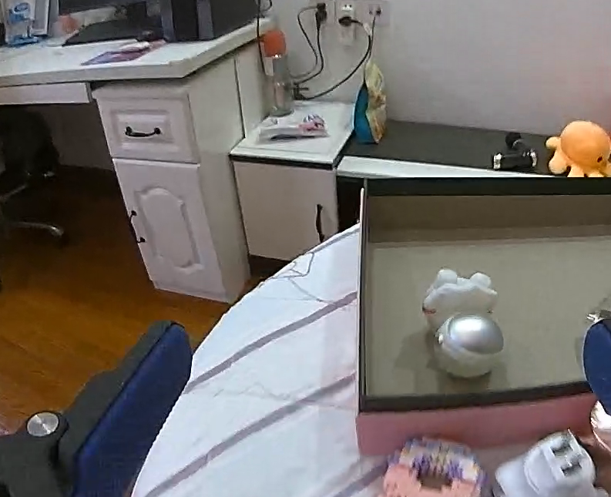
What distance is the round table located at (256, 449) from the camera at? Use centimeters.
27.6 centimeters, roughly.
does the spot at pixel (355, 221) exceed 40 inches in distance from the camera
yes
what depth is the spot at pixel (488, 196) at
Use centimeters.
About 41.3 centimeters from the camera.
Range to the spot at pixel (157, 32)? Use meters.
Depth: 1.257 meters.
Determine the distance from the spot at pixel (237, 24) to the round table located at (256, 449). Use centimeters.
Close to 126.0 centimeters.
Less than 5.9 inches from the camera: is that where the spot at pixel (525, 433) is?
no
